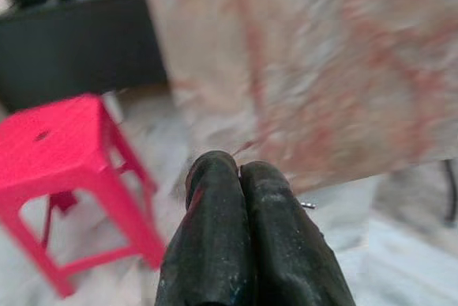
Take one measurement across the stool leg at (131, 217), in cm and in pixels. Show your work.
Actual size ≈ 6.3 cm
Opposite edges: (119, 228), (140, 211)
Size in pixels = √((140 - 119)² + (228 - 211)²) = 27 px
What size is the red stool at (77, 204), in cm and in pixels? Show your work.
Actual size ≈ 44.7 cm
Opposite edges: (18, 113), (114, 260)
Size in pixels = √((114 - 18)² + (260 - 113)²) = 176 px
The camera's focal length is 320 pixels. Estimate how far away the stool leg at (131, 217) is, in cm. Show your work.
Distance from the camera = focal length · actual size / size in pixels = 320 · 6.3 / 27 = 74.7 cm
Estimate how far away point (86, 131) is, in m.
0.71
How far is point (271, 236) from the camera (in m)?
0.06
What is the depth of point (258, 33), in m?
0.48
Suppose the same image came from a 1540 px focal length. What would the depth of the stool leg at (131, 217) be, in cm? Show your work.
Distance from the camera = focal length · actual size / size in pixels = 1540 · 6.3 / 27 = 359.3 cm
